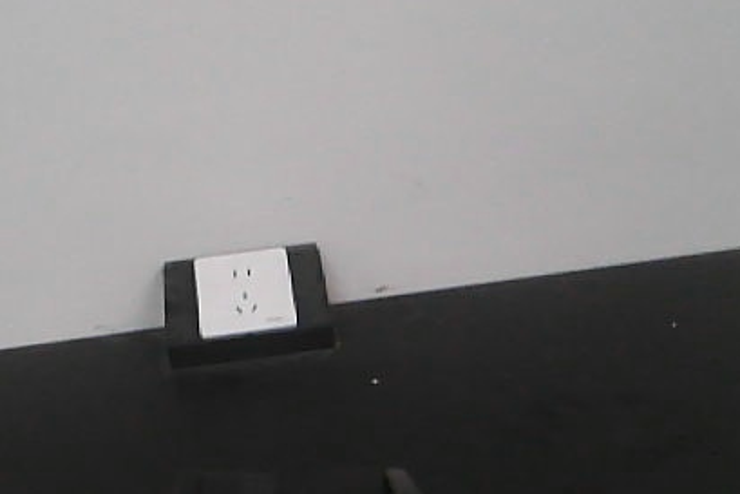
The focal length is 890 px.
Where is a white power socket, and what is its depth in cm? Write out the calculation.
Location: (245, 295)
Opposite edges: (197, 299), (292, 287)
Apparent size = √((292 - 197)² + (299 - 287)²) = 96 px
Physical size ≈ 8.5 cm
Depth = focal length · physical size / apparent size = 890 · 8.5 / 96 = 78.8 cm
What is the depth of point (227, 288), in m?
0.795
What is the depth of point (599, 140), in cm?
81.5
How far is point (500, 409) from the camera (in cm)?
67.1
